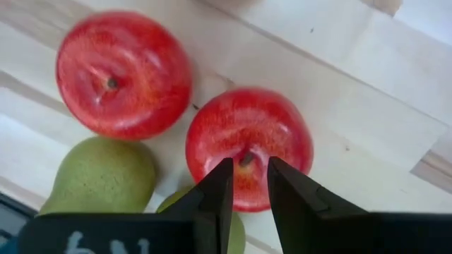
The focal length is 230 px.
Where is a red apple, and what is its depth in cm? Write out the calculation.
Position in the image: (124, 73)
Edge pixels: (56, 75), (191, 75)
Size in pixels = 191 − 56 = 135 px
Actual size ≈ 7.7 cm
Depth = focal length × actual size ÷ size in pixels = 230 × 7.7 ÷ 135 = 13.1 cm
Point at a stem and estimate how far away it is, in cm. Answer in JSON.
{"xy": [248, 157], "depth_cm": 12.6}
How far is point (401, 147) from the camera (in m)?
0.177
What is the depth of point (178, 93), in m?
0.140
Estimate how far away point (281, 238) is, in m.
0.086
